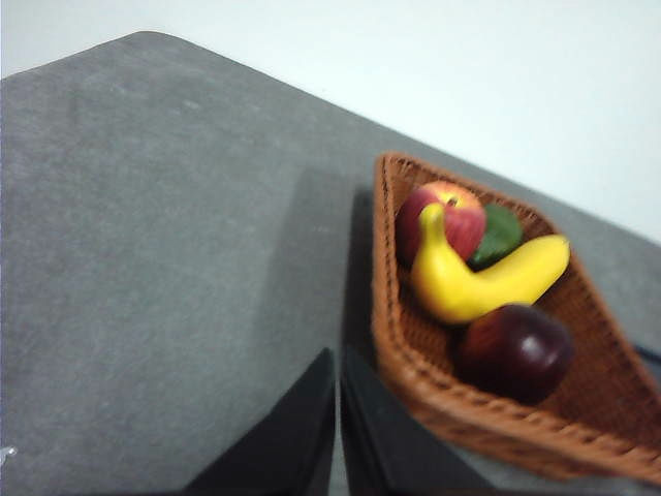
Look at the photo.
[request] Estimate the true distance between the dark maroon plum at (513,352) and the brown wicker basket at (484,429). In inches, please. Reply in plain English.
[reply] In the real scene, the dark maroon plum at (513,352) and the brown wicker basket at (484,429) are separated by 2.1 in, point to point.
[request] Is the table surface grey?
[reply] Yes, it is grey.
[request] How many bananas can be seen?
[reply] There is one banana.
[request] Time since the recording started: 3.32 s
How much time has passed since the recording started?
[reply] 3.32 s have passed since the recording started.
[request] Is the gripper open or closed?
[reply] Closed, or very nearly so.
